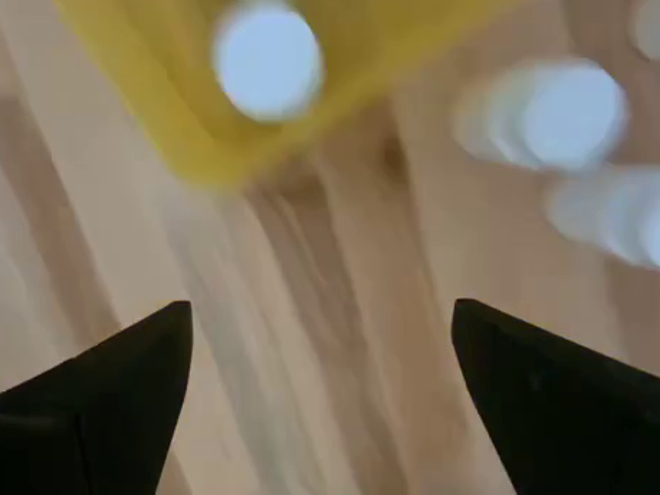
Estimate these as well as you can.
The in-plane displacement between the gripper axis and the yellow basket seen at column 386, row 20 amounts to 1.5 inches right and 3.1 inches up.
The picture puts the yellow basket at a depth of 8.7 inches.
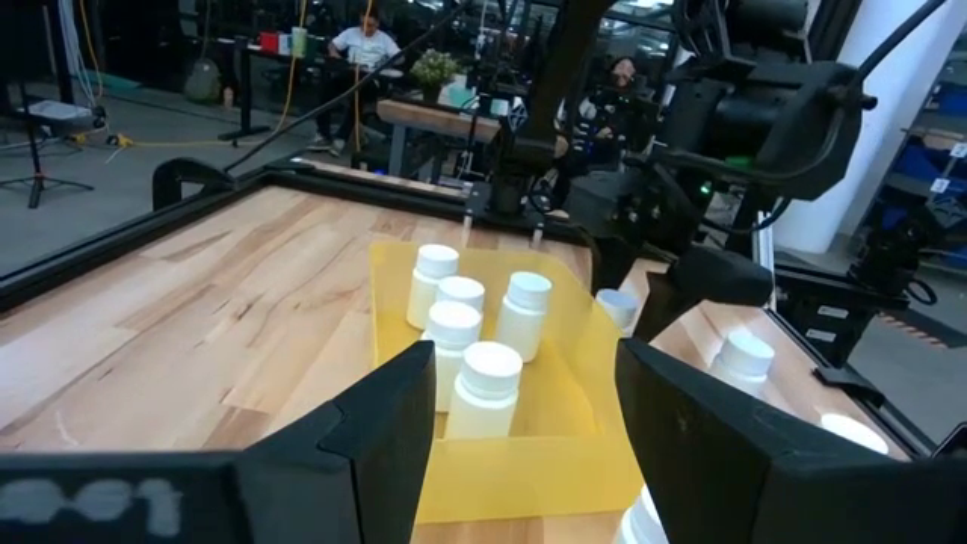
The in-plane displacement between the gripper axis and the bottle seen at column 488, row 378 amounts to 0.4 inches left and 3.7 inches down.
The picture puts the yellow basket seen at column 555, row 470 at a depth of 10.2 inches.
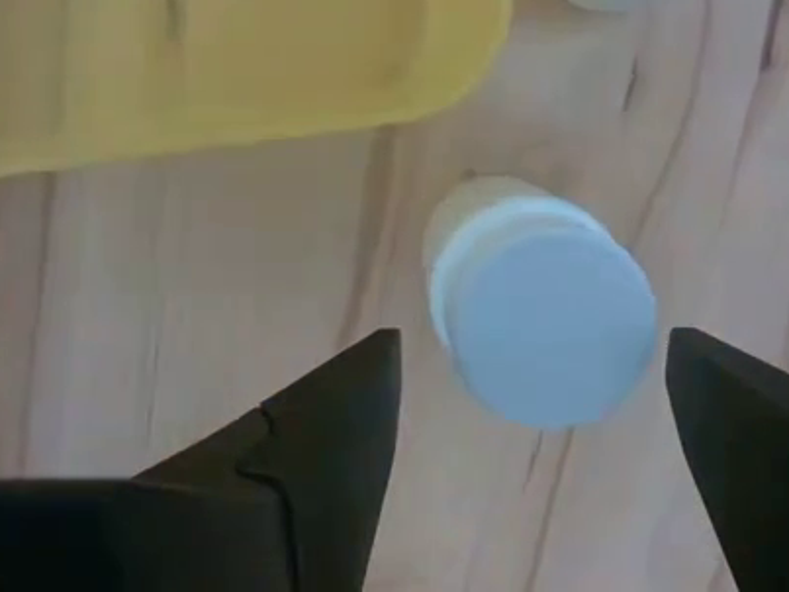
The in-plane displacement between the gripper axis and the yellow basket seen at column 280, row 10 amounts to 2.3 inches left and 2.1 inches up.
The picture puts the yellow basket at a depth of 6.1 inches.
